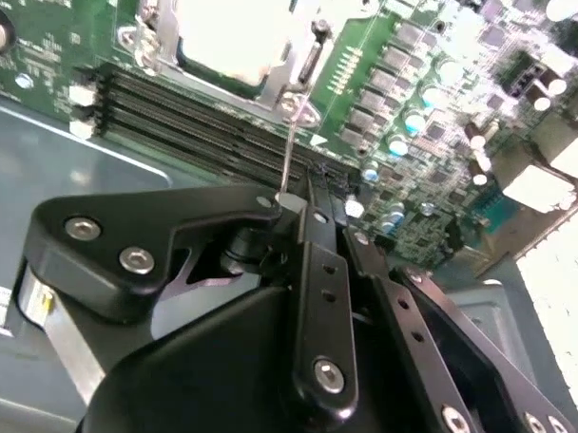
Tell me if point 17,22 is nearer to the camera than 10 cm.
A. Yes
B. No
B
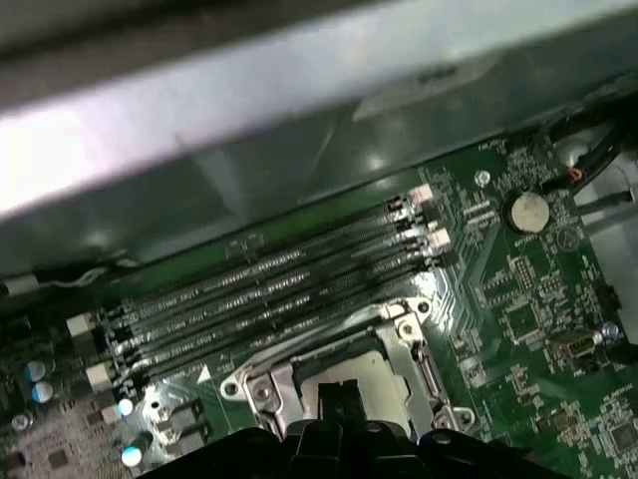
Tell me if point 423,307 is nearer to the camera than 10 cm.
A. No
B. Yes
A
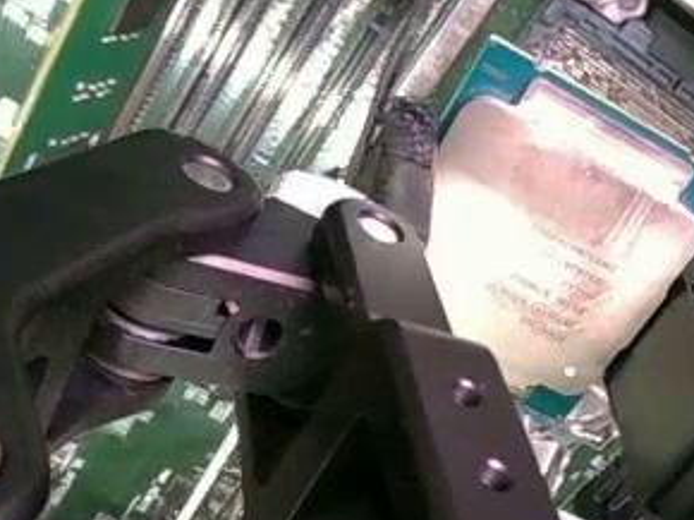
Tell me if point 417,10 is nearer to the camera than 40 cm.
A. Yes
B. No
A
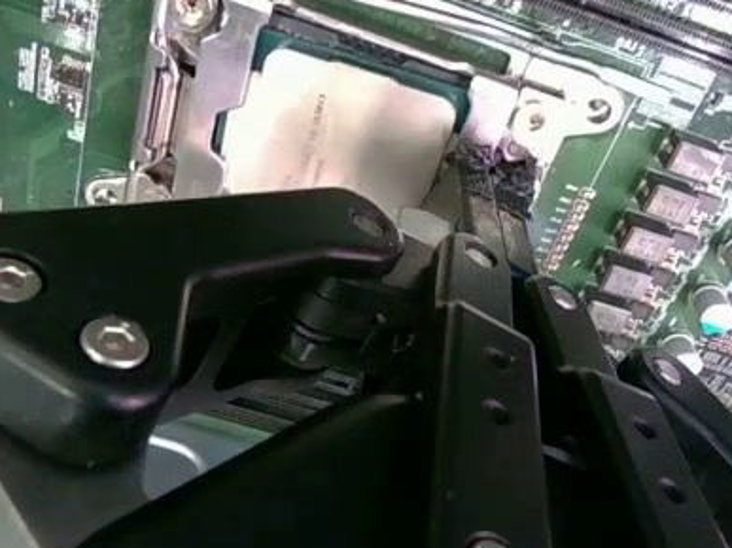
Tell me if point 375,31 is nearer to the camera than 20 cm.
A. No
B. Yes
B
